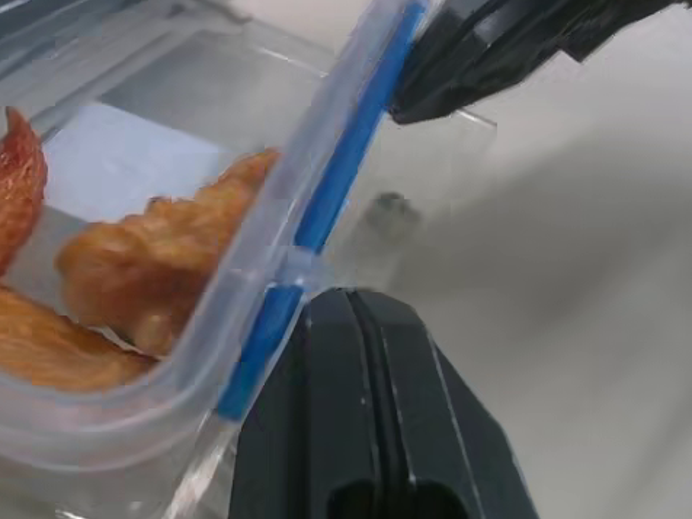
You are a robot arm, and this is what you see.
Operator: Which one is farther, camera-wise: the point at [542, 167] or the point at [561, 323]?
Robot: As for the point at [542, 167] and the point at [561, 323], the farther away is the point at [542, 167].
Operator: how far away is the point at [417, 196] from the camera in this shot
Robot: Measured from the camera, the point at [417, 196] is 21.6 centimetres away.
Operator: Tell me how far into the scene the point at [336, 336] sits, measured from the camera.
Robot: Along the camera's viewing axis, the point at [336, 336] is 7.3 centimetres out.
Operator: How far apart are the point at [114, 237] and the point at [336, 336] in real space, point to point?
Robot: Going straight from the point at [114, 237] to the point at [336, 336] covers 8.2 centimetres.
